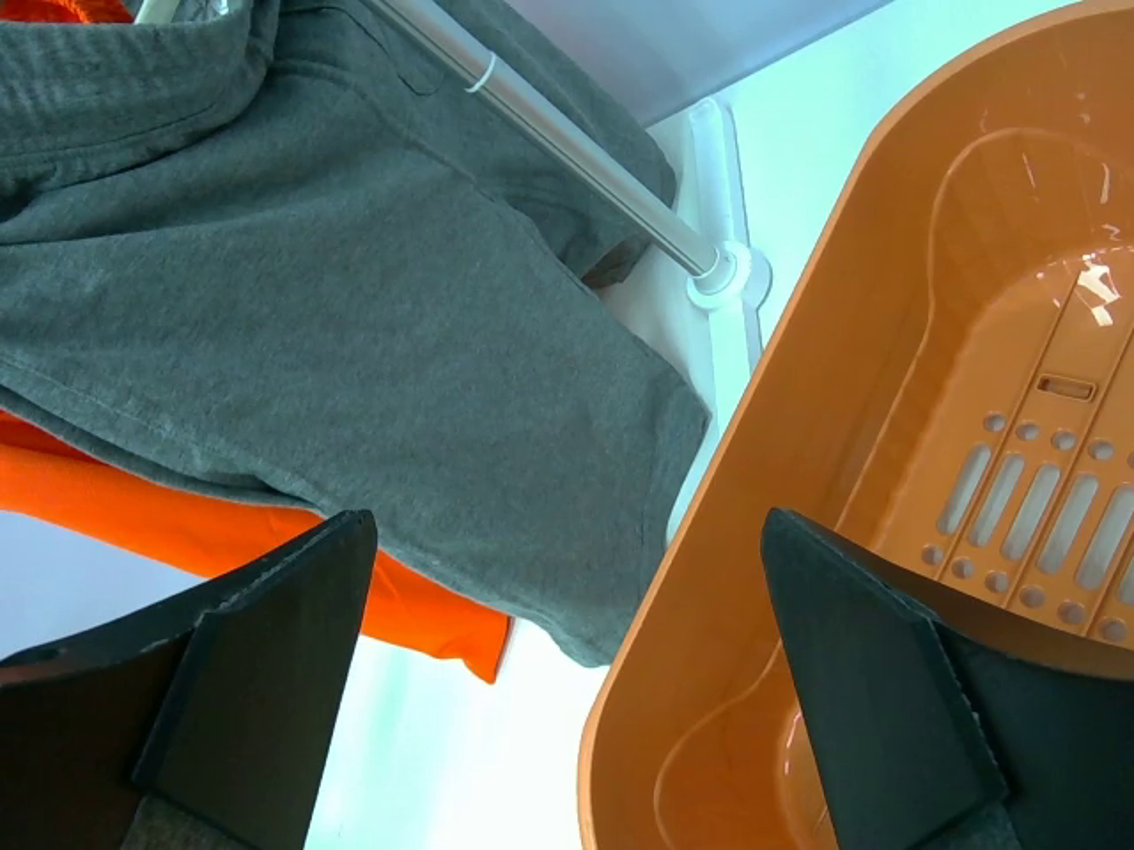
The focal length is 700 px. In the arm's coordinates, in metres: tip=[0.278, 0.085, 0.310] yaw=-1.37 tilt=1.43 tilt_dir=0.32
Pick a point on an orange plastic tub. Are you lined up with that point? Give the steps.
Orange plastic tub: pixel (939, 406)
Going straight down, the gripper lands at: (949, 684)
Gap right in the picture ~ 0.036 m
Gap up in the picture ~ 0.140 m
Picture right, in the arm's axes = (cos(yaw), sin(yaw)) = (cos(-1.37), sin(-1.37)) = (0.199, -0.980)
Picture up, in the arm's axes = (-sin(yaw), cos(yaw)) = (0.980, 0.199)
Move = gap right * picture right + gap up * picture up = 0.036 * (0.199, -0.980) + 0.140 * (0.980, 0.199) = (0.144, -0.007) m
Goal = tip + move = (0.278, 0.085) + (0.144, -0.007) = (0.422, 0.078) m
Distance to move = sqrt(0.144**2 + (-0.007)**2) = 0.144 m
Lined up (within 0.02 m)? 0.144 >= 0.02, so no
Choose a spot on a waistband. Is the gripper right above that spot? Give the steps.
Waistband: pixel (84, 87)
Going straight down, the gripper lands at: (949, 684)
Gap right in the picture ~ -0.139 m
Gap up in the picture ~ 0.173 m
Picture right, in the arm's axes = (cos(yaw), sin(yaw)) = (cos(-1.37), sin(-1.37)) = (0.199, -0.980)
Picture up, in the arm's axes = (-sin(yaw), cos(yaw)) = (0.980, 0.199)
Move = gap right * picture right + gap up * picture up = -0.139 * (0.199, -0.980) + 0.173 * (0.980, 0.199) = (0.142, 0.171) m
Goal = tip + move = (0.278, 0.085) + (0.142, 0.171) = (0.420, 0.256) m
Distance to move = sqrt(0.142**2 + 0.171**2) = 0.222 m
Lined up (within 0.02 m)? 0.222 >= 0.02, so no
